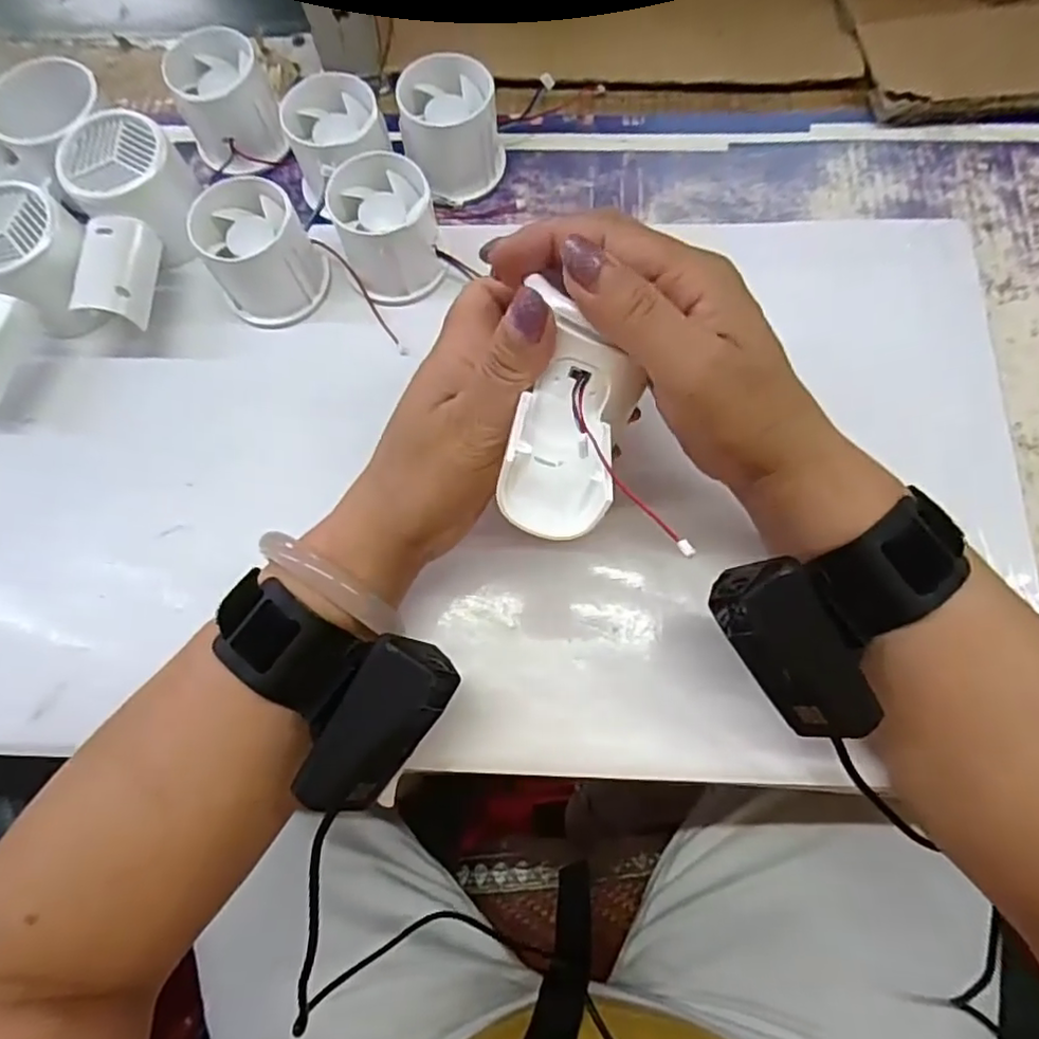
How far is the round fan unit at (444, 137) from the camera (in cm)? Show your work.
Opposite edges: (438, 52), (463, 203)
Actual size ~ 8.5 cm
Size in pixels = sqrt((463 - 438)**2 + (203 - 52)**2) = 153 px
Focal length ~ 650 px
Depth = focal length * actual size / size in pixels = 650 * 8.5 / 153 = 36.1 cm
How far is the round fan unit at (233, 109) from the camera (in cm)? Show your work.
Opposite edges: (193, 30), (257, 169)
Actual size ~ 8.8 cm
Size in pixels = sqrt((257 - 193)**2 + (169 - 30)**2) = 153 px
Depth = focal length * actual size / size in pixels = 650 * 8.8 / 153 = 37.4 cm
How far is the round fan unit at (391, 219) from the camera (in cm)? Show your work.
Opposite edges: (360, 154), (418, 299)
Actual size ~ 8.2 cm
Size in pixels = sqrt((418 - 360)**2 + (299 - 154)**2) = 156 px
Depth = focal length * actual size / size in pixels = 650 * 8.2 / 156 = 34.2 cm
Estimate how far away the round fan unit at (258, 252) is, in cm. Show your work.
Opposite edges: (217, 182), (305, 319)
Actual size ~ 8.5 cm
Size in pixels = sqrt((305 - 217)**2 + (319 - 182)**2) = 163 px
Depth = focal length * actual size / size in pixels = 650 * 8.5 / 163 = 33.9 cm
